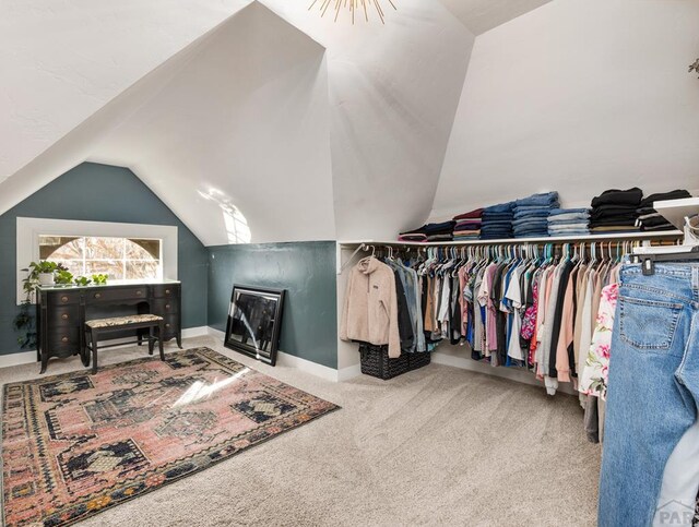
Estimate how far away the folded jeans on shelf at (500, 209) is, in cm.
323.2
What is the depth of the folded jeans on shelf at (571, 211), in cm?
278.1
